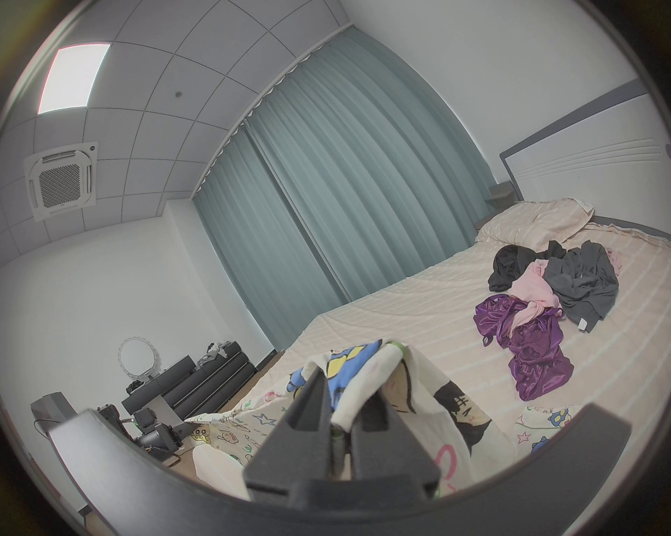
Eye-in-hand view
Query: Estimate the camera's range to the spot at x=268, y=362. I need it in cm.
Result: 243.1 centimetres
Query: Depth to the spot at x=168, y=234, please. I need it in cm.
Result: 224.0 centimetres
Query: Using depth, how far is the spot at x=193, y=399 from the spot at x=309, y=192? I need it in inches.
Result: 102.0 inches
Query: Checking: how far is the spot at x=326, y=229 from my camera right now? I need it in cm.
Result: 174.9 centimetres
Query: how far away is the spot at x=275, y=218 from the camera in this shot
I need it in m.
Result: 1.929 metres
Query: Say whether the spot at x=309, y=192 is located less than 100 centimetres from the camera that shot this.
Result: no
